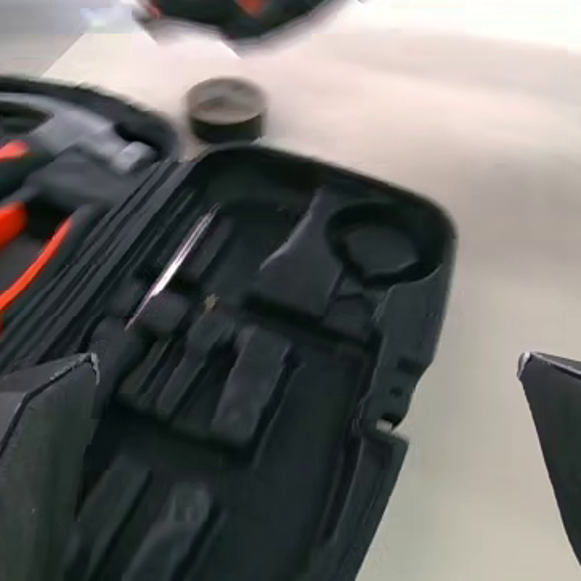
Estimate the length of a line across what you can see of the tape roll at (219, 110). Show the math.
Physical span ≈ 4.8 cm
Edges: (186, 110), (265, 110)
Span in pixels = 265 - 186 = 79 px
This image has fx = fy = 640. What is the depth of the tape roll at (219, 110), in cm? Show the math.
Distance = focal length × physical span / span in pixels = 640 × 4.8 / 79 = 38.9 cm
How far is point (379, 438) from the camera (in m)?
0.228
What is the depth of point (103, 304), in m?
0.267
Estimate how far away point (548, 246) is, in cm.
34.0
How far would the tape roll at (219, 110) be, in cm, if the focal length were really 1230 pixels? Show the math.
Distance = focal length × physical span / span in pixels = 1230 × 4.8 / 79 = 74.7 cm
